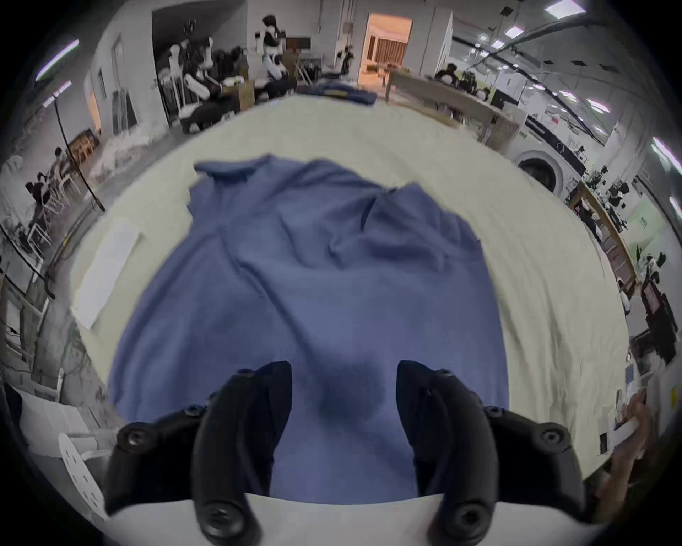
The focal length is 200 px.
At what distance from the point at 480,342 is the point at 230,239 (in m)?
0.279

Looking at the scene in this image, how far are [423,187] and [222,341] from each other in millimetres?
328

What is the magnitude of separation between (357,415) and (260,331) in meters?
0.103

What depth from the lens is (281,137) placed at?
0.324 metres

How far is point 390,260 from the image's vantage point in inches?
7.87

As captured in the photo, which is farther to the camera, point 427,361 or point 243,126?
point 243,126

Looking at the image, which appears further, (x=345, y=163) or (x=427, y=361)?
(x=345, y=163)

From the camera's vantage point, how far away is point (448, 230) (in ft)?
0.721

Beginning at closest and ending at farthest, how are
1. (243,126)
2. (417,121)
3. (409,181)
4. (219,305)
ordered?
(219,305) < (409,181) < (243,126) < (417,121)

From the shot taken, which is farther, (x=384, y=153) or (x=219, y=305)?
(x=384, y=153)

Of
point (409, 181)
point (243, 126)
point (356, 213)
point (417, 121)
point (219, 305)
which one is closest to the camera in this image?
point (219, 305)

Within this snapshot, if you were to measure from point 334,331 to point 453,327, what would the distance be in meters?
0.117

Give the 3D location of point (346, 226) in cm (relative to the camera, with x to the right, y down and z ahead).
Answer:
(0.5, -5.0, 21.2)

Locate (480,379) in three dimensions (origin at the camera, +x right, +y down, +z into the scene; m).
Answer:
(0.134, 0.102, 0.148)

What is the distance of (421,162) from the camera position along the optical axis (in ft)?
1.091

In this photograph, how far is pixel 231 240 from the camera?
0.187 meters

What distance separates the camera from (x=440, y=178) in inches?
12.34

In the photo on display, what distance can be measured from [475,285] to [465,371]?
0.307 feet

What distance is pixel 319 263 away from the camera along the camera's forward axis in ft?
0.617

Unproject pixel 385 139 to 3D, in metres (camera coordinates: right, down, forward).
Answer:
(0.095, -0.290, 0.368)

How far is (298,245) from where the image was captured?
192mm

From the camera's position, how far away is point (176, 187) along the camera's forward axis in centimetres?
23.2

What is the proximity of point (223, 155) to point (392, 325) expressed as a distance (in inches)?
14.83
